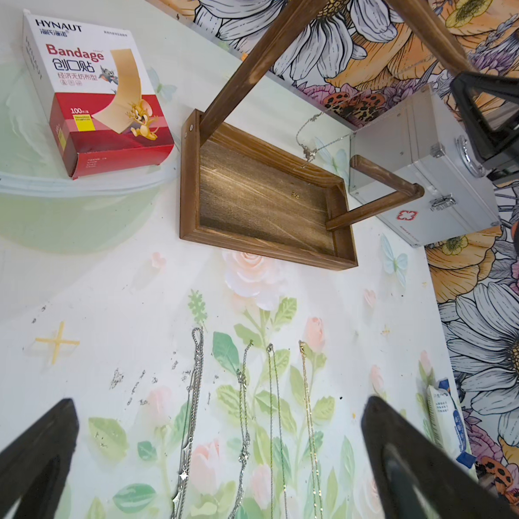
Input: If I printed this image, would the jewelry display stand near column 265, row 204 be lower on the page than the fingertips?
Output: No
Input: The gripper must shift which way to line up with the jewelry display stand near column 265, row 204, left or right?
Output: Right
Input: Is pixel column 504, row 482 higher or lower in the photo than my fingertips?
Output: Lower
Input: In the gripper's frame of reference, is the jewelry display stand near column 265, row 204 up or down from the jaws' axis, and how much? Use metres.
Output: Down: 0.050 m
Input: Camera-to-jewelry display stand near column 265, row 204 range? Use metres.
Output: About 0.436 m
